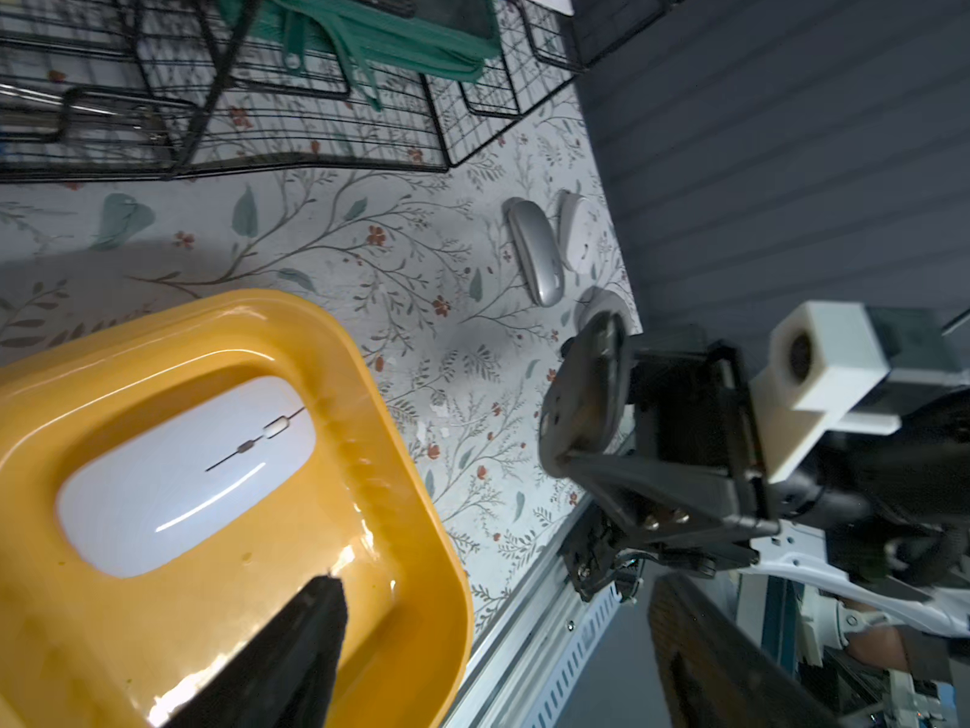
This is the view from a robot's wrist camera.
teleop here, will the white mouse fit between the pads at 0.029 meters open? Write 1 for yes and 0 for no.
0
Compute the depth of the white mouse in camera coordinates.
0.193 meters
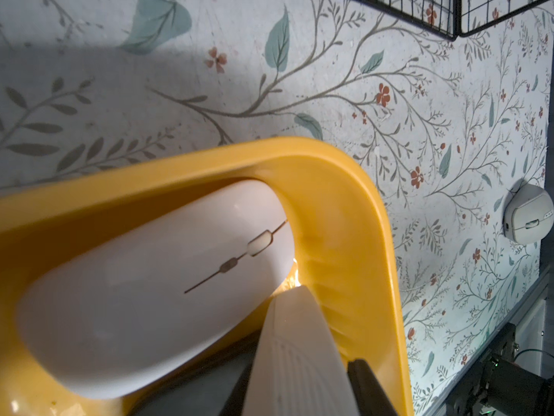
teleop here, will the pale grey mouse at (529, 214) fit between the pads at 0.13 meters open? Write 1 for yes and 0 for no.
1
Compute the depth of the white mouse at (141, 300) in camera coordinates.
0.095 meters
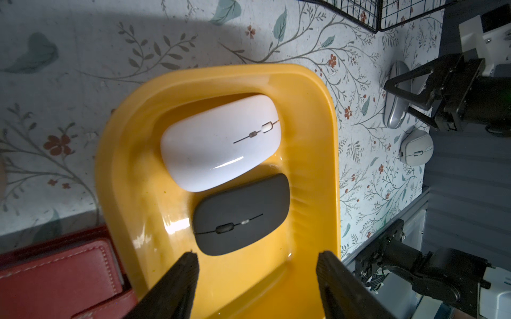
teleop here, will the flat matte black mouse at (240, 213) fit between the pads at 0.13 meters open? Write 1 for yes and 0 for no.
1
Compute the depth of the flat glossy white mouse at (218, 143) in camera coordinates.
0.137 meters
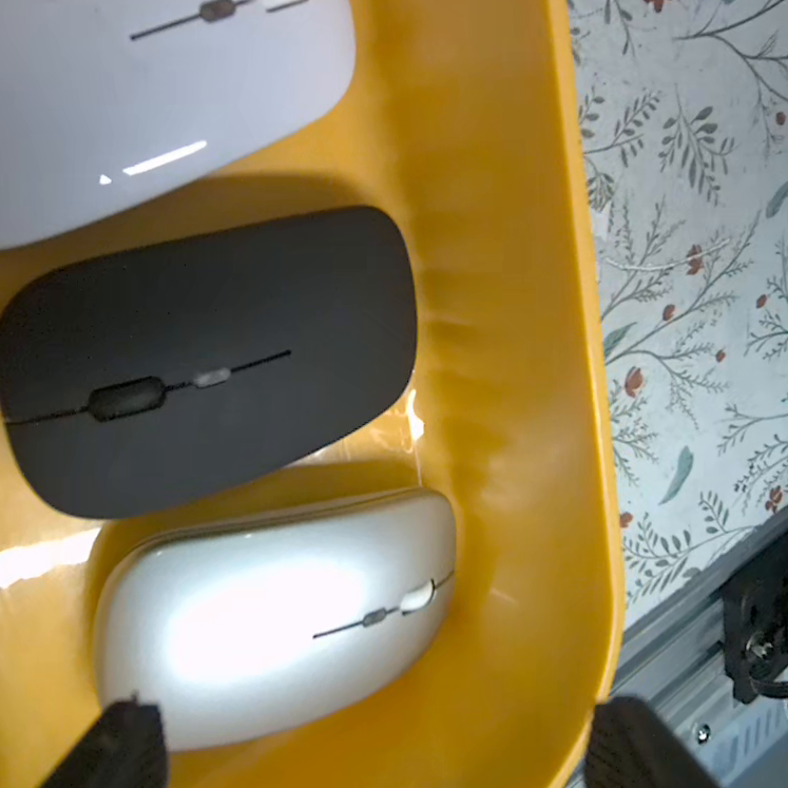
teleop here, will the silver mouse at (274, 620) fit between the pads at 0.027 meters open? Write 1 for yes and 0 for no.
0
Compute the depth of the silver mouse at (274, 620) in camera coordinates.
0.179 meters
